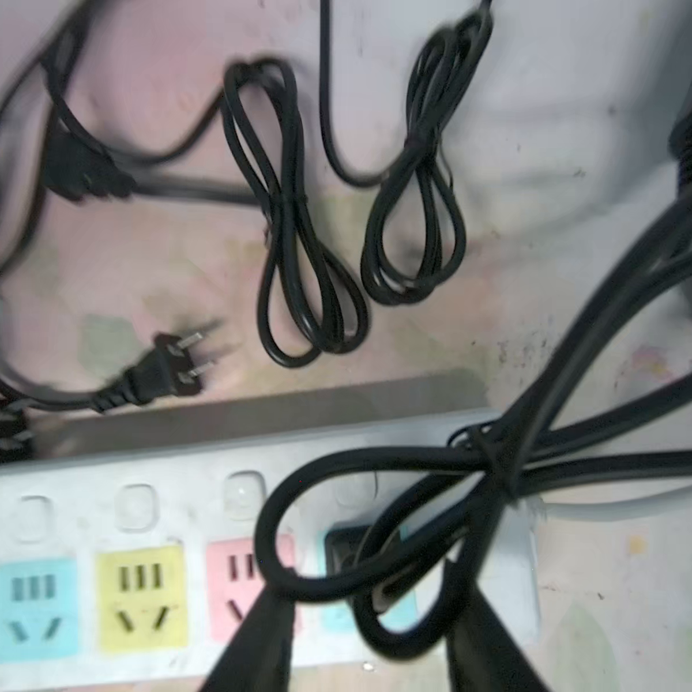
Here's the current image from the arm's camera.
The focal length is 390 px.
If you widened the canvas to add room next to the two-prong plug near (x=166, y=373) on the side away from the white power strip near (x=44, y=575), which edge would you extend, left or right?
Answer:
Right.
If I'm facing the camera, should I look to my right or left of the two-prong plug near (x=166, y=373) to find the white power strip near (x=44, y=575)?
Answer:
Right.
